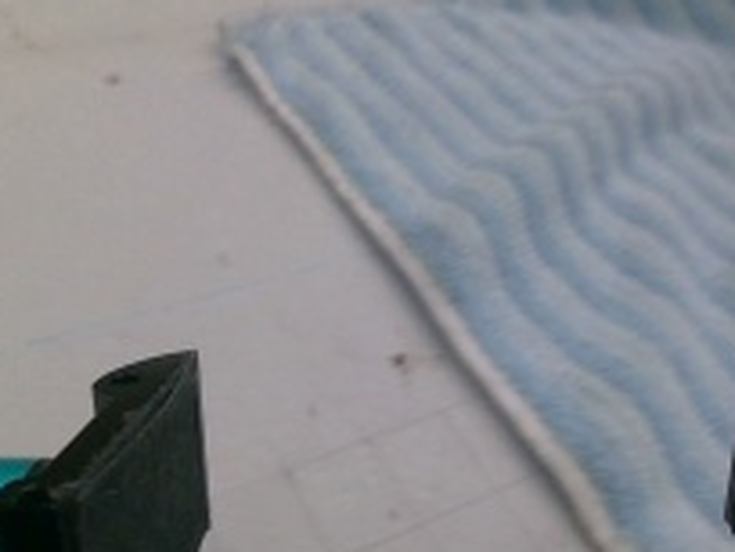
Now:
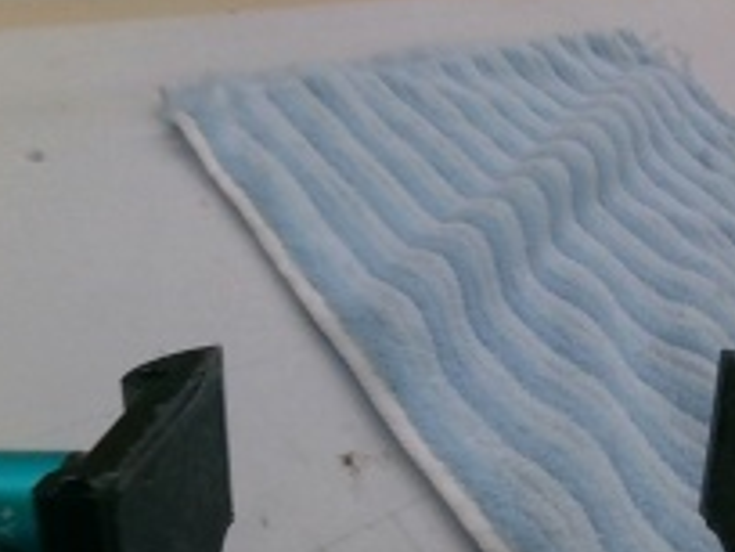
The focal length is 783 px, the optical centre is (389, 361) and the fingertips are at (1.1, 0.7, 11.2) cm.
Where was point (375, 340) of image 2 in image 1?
[435, 254]
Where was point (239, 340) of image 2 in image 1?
[296, 247]
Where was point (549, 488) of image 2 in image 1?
[611, 400]
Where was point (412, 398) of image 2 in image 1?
[470, 311]
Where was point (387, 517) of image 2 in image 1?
[436, 414]
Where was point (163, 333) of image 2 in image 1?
[224, 240]
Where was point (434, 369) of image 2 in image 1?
[494, 284]
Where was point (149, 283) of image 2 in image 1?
[210, 195]
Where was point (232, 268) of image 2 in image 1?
[292, 183]
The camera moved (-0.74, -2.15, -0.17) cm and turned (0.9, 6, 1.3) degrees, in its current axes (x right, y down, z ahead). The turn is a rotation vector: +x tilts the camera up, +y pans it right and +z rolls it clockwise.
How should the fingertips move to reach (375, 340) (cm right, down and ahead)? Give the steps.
Match in image 1: (435, 254)
Lens distortion: small
Without the rotation = (435, 254) rotated by (-0.9, -6, -1.3) degrees = (351, 266)
Disparity in y = 266 − 340 = -74 px
Pixels from centre = 266 − 361 = -95 px
Depth = (focal length × move down − pixels from centre × move ahead) ÷ disparity = (783 × (-2.15) − (-95) × (-0.17)) ÷ (-74) = (-1683.45 − 16.15) ÷ (-74) = -1699.6 ÷ (-74) = 23.0 cm
Right of the camera = (x − centre x) × depth ÷ focal length = (375 − 389) × 23.0 ÷ 783 = -0.4 cm
Down from the camera = (y − centre y) × depth ÷ focal length = (340 − 361) × 23.0 ÷ 783 = -0.6 cm
From the fingertips = (right, down, depth) − fingertips = (-0.4, -0.6, 23.0) − (1.1, 0.7, 11.2) = (-1.5, -1.3, 11.8) cm
Between the fingers? no
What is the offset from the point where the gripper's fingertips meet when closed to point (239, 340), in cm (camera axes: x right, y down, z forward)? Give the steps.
Match in image 1: (296, 247)
Lens distortion: small
Without the rotation = (296, 247) rotated by (-0.9, -6, -1.3) degrees = (209, 261)
Disparity in y = 261 − 340 = -79 px
Pixels from centre = 261 − 361 = -100 px
Depth = (focal length × move down − pixels from centre × move ahead) ÷ disparity = (783 × (-2.15) − (-100) × (-0.17)) ÷ (-79) = (-1683.45 − 17) ÷ (-79) = -1700.45 ÷ (-79) = 21.5 cm
Right of the camera = (x − centre x) × depth ÷ focal length = (239 − 389) × 21.5 ÷ 783 = -4.1 cm
Down from the camera = (y − centre y) × depth ÷ focal length = (340 − 361) × 21.5 ÷ 783 = -0.6 cm
From the fingertips = (right, down, depth) − fingertips = (-4.1, -0.6, 21.5) − (1.1, 0.7, 11.2) = (-5.2, -1.3, 10.3) cm
Between the fingers? no
